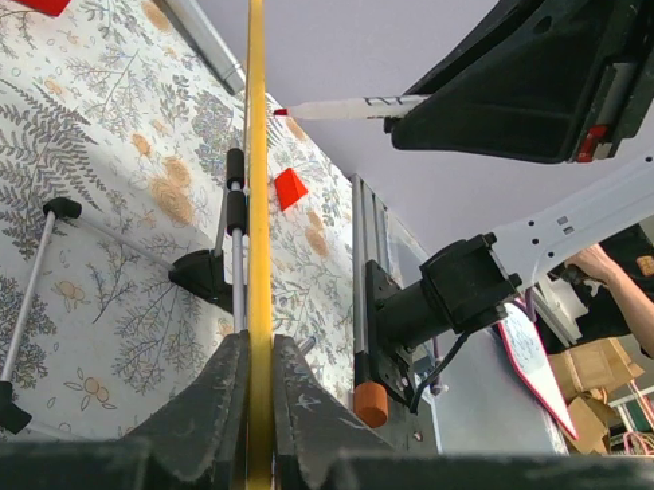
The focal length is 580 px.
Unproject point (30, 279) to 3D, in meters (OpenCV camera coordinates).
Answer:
(-0.164, 0.019, 0.302)

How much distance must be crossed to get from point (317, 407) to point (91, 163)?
362 millimetres

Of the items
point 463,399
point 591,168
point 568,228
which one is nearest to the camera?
point 568,228

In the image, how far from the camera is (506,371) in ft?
3.21

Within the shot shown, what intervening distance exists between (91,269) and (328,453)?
0.31m

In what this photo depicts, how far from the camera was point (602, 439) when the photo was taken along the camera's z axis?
11.698 ft

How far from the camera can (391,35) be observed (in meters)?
0.79

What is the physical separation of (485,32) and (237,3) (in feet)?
1.84

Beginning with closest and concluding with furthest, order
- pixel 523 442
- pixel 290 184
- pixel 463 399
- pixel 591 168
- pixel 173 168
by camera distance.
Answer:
pixel 173 168
pixel 290 184
pixel 463 399
pixel 523 442
pixel 591 168

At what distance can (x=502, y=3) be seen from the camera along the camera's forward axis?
27.8 cm

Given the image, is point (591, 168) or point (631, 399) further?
point (631, 399)

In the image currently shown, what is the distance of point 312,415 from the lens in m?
0.09

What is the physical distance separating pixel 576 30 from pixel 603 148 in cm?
5.5

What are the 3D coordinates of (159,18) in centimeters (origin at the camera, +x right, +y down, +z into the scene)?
(-18.7, -25.1, 63.5)

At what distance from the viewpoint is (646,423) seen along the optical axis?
3.95m

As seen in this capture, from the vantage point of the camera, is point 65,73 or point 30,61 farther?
point 65,73

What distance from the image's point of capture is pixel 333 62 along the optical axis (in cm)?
80.6

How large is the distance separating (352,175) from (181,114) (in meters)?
0.39

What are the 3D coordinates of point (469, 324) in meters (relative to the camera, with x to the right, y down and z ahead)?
(0.141, 0.081, 0.595)

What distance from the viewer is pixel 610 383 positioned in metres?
3.28

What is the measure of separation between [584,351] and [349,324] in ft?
10.30

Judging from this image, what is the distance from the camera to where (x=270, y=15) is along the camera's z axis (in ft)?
2.52

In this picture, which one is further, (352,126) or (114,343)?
(352,126)
